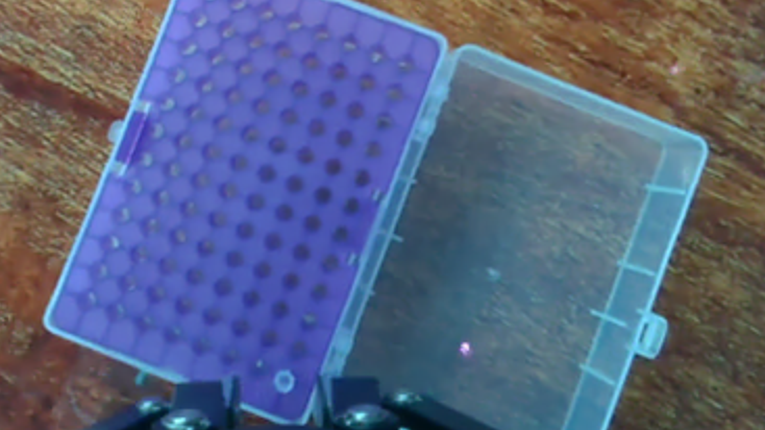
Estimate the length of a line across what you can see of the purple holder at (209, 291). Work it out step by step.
Actual span ≈ 8.1 cm
Edges: (117, 134), (373, 234)
Span in pixels = √((373 − 117)² + (234 − 134)²) = 275 px
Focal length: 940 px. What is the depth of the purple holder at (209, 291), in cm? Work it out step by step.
Depth = focal length × actual span ÷ span in pixels = 940 × 8.1 ÷ 275 = 27.7 cm
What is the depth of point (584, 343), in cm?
31.2
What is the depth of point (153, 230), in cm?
27.8
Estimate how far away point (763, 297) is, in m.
0.313
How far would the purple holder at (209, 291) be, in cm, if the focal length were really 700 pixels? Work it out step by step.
Depth = focal length × actual span ÷ span in pixels = 700 × 8.1 ÷ 275 = 20.6 cm
